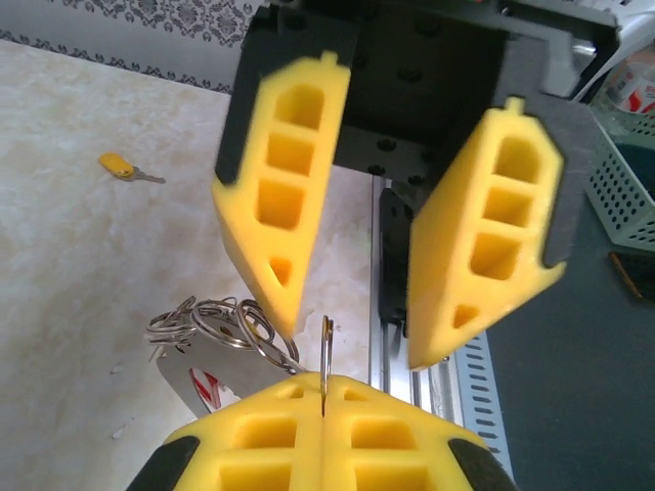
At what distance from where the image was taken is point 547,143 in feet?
0.309

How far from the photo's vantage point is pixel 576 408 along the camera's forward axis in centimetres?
39.3

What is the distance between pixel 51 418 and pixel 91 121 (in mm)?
372

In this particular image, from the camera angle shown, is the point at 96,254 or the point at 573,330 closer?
the point at 96,254

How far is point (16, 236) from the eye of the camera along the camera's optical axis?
38.6 centimetres

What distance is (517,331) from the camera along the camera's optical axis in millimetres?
438

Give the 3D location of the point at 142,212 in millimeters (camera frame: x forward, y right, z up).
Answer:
(436, -194, 40)

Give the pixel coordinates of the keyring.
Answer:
(324, 353)

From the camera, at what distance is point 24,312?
1.122 ft

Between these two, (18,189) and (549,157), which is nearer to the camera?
(549,157)

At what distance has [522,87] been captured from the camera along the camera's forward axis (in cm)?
9.5

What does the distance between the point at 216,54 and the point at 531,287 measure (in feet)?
2.200

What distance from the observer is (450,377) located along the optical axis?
0.386 meters

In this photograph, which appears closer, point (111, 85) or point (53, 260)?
point (53, 260)

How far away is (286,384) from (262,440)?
0.013 m

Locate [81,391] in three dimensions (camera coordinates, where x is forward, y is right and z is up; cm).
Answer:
(31.3, -18.8, -11.2)

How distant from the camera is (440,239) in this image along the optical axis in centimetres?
10.4

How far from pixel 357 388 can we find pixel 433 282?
33 millimetres
